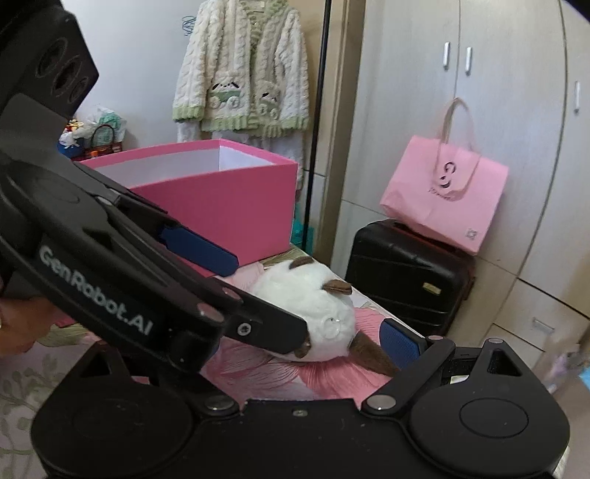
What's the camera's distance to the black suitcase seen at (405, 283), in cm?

68.8 cm

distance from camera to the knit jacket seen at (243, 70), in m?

0.825 m

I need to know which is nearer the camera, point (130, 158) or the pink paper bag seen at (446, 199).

Point (130, 158)

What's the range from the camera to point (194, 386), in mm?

62 mm

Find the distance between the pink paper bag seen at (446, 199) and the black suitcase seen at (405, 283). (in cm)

25.2 cm

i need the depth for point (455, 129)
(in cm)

64.7 cm

